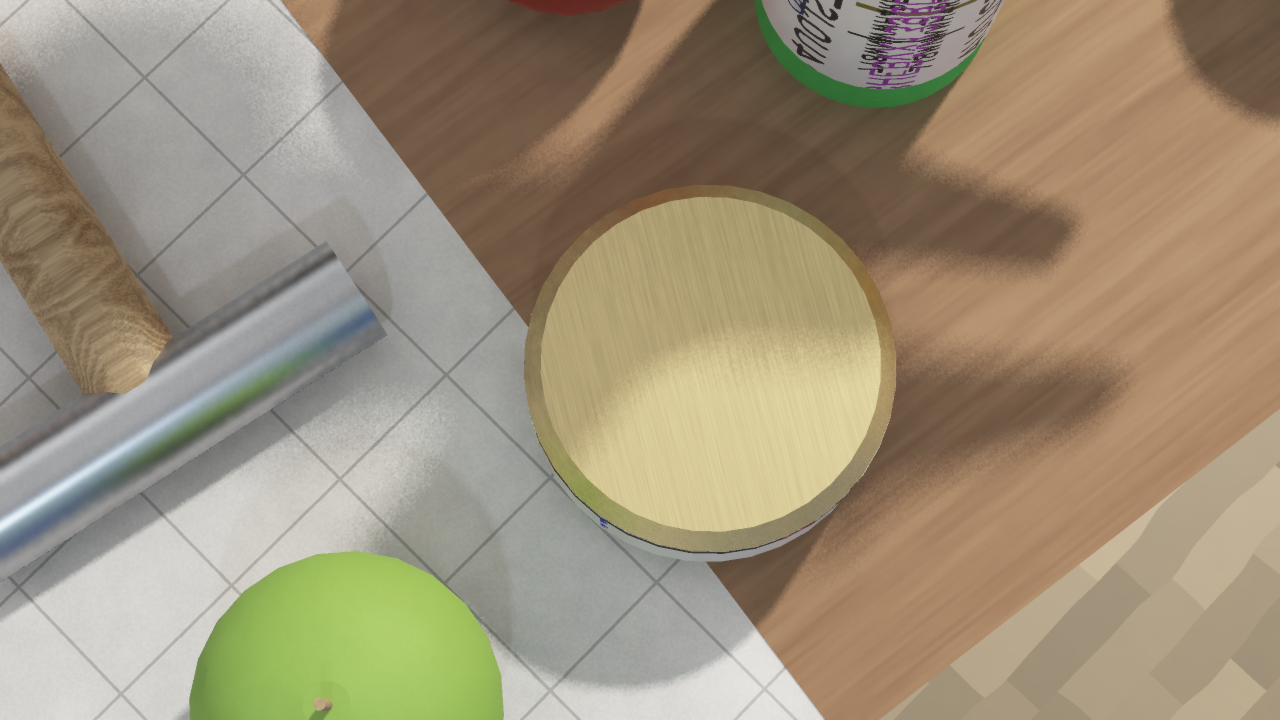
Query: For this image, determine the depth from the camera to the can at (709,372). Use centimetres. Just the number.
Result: 46.0
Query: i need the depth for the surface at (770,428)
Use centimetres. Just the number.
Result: 45.8
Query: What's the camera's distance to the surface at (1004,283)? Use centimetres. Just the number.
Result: 50.0
